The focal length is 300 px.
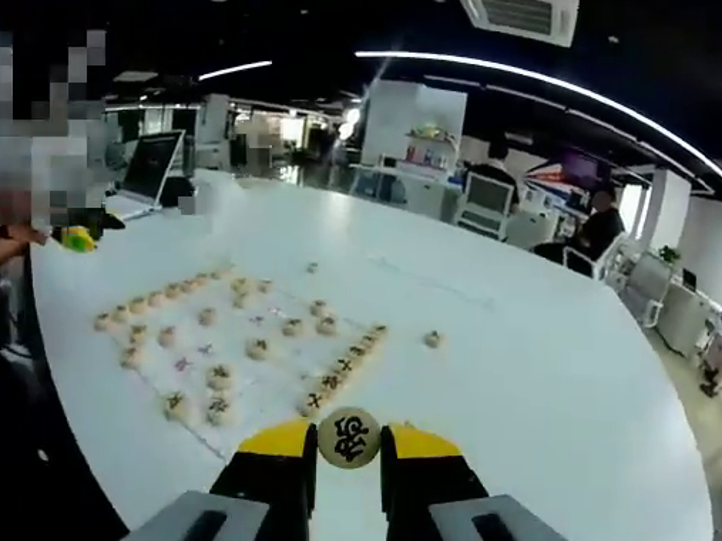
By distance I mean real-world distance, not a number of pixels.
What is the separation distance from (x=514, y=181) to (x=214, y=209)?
8.021 ft

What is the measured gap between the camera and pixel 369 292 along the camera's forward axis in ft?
1.603

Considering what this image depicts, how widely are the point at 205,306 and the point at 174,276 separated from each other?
0.116 m

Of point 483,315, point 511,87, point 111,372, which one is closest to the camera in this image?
point 111,372

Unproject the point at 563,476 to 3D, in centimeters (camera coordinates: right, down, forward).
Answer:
(20.4, 19.9, 19.3)

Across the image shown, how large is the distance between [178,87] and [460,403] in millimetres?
6595

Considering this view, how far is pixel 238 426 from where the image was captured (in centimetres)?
21.6

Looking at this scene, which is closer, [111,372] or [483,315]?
[111,372]

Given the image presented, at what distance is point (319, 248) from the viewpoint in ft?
2.076

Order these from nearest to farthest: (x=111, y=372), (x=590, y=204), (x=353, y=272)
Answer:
(x=111, y=372)
(x=353, y=272)
(x=590, y=204)

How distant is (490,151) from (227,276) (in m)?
2.692

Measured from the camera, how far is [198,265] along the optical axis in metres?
0.471

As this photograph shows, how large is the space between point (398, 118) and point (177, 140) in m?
4.444

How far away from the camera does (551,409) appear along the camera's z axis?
28.4 cm

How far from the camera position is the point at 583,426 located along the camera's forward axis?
0.254m

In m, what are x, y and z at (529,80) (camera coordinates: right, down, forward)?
(2.538, -2.871, 3.325)

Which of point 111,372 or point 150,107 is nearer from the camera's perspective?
point 111,372

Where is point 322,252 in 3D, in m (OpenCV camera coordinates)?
(-0.079, -0.037, 0.615)

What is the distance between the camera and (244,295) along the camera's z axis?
0.395m

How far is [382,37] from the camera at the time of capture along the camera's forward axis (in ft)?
10.260

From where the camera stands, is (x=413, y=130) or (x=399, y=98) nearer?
(x=413, y=130)

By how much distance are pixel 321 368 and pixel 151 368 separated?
18.5cm

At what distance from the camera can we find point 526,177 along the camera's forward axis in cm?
481.8
